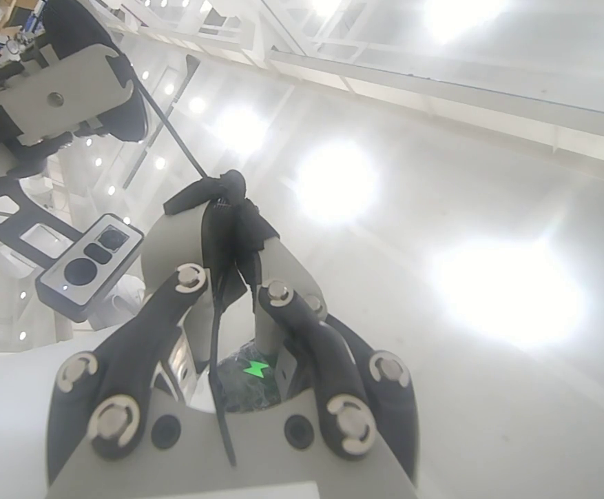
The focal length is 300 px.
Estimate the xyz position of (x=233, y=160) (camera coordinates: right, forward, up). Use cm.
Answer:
(-121.6, 505.9, 157.2)

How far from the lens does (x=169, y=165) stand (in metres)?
5.282

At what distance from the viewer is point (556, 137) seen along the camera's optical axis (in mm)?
3092

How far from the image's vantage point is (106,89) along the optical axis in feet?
0.311

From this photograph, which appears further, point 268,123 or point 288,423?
point 268,123

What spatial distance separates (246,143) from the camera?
500.5cm

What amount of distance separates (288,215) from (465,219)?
2106mm

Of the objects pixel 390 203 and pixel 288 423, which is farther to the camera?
pixel 390 203

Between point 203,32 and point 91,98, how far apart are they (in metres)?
6.858

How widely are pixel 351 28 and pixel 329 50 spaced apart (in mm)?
440

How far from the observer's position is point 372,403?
0.077 meters

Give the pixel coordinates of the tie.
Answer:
(173,132)

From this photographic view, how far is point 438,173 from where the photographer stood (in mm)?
3650

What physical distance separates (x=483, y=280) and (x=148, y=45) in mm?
7325

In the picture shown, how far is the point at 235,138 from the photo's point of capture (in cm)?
509.0

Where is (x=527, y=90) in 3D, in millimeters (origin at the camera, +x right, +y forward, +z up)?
(1973, 3096, 1469)

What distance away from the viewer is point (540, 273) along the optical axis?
311.6 cm

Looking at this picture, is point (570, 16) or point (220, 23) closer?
point (570, 16)
